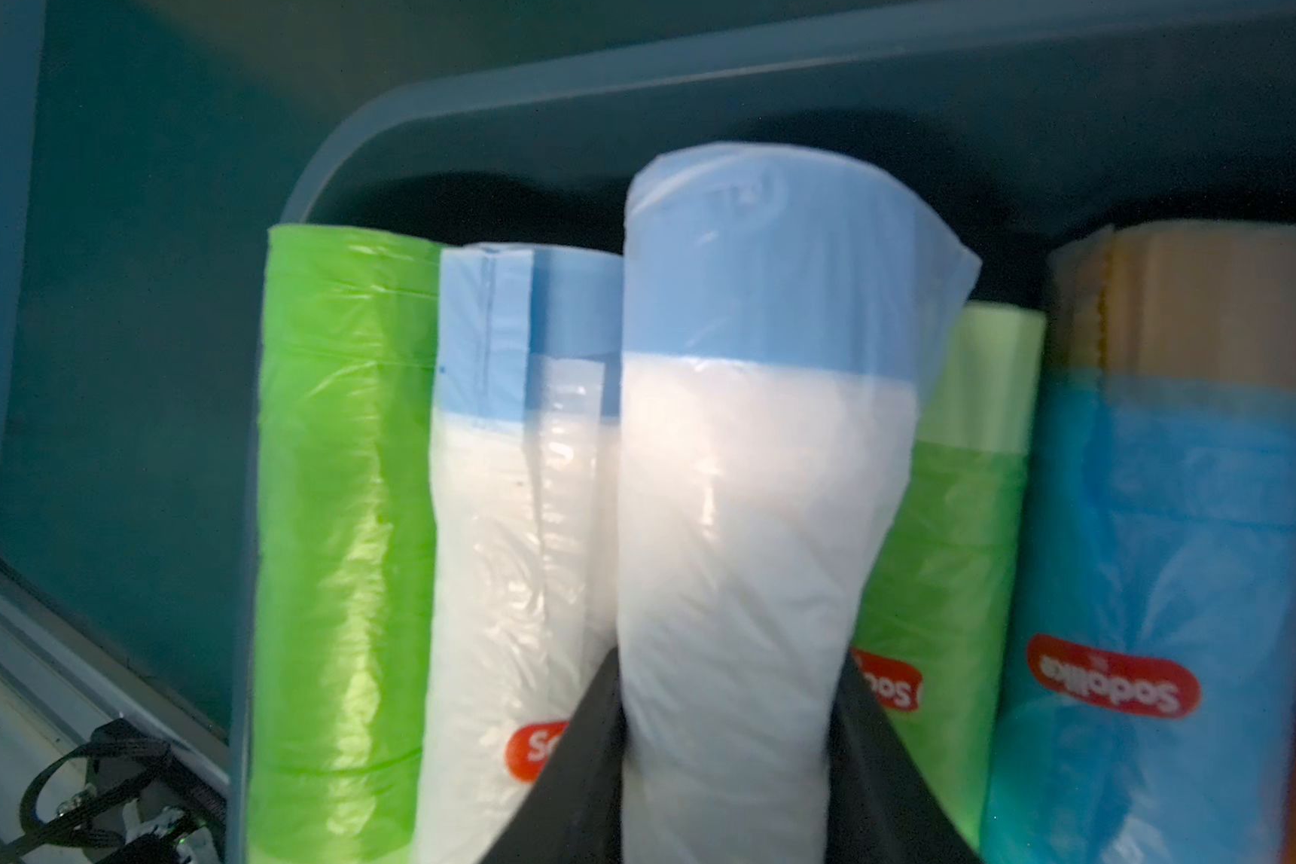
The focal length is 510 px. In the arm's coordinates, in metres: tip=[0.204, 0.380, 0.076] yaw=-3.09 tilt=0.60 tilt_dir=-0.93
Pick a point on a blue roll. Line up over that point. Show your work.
Blue roll: at (1166, 572)
Where the gripper would land: (725, 692)
Error right in the picture ≈ 0.072 m
Error up in the picture ≈ 0.023 m
Picture right, in the arm's axes = (cos(yaw), sin(yaw)) = (cos(-3.09), sin(-3.09)) = (-0.999, -0.052)
Picture up, in the arm's axes = (-sin(yaw), cos(yaw)) = (0.052, -0.999)
Move = error right · picture right + error up · picture up = 0.072 · (-0.999, -0.052) + 0.023 · (0.052, -0.999) = (-0.071, -0.027) m
Target = tip + move = (0.204, 0.380) + (-0.071, -0.027) = (0.133, 0.353) m
Distance to move = √((-0.071)² + (-0.027)²) = 0.076 m
Lined up already (within 0.02 m)? 0.076 ≥ 0.02, so no
